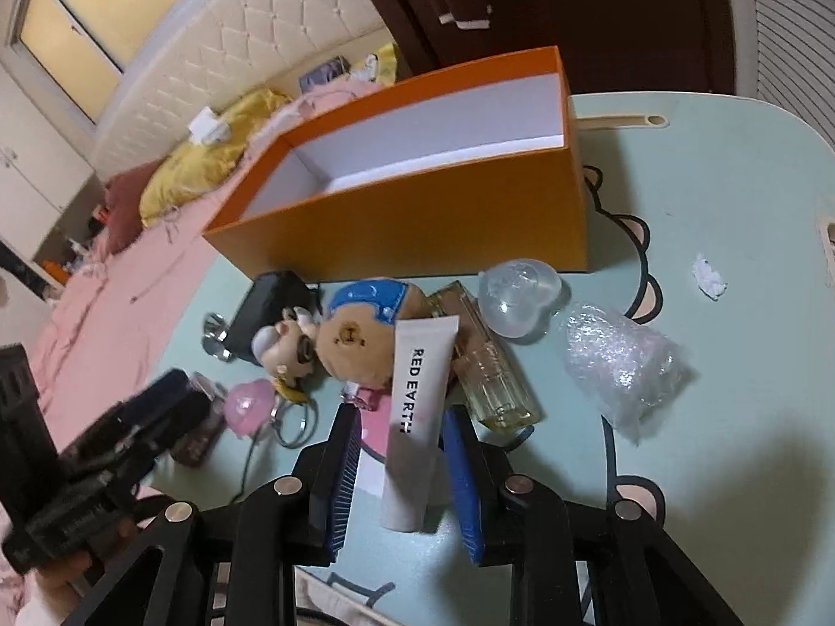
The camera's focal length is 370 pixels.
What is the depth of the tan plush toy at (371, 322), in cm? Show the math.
Physical size ≈ 5.5 cm
Edge pixels: (337, 378), (397, 280)
Size in pixels = √((397 - 337)² + (378 - 280)²) = 115 px
Depth = focal length × physical size / size in pixels = 370 × 5.5 / 115 = 17.7 cm
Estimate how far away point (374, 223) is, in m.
0.18
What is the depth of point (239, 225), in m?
0.21
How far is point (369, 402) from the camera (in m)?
0.18
